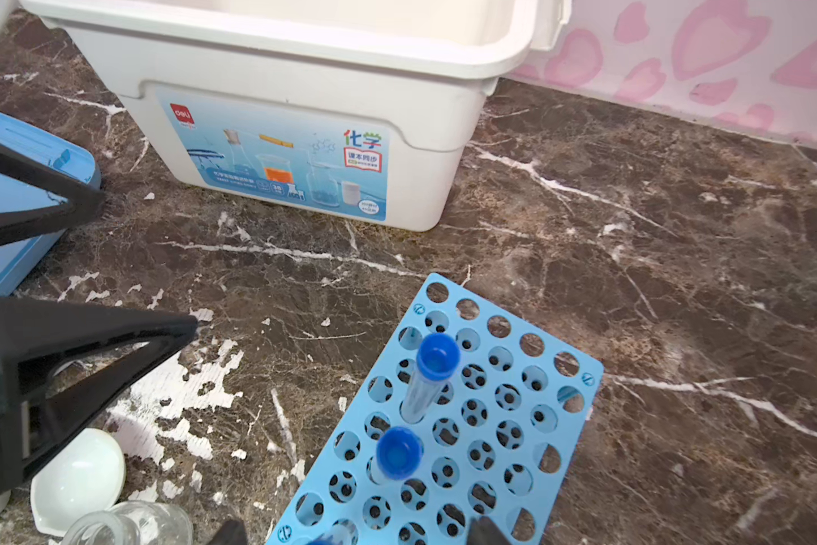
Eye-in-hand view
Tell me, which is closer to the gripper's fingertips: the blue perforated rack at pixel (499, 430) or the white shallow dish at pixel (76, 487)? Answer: The blue perforated rack.
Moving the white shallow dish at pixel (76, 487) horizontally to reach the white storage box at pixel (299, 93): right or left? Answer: Right.
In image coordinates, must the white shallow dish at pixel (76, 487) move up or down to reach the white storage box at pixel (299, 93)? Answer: Up.
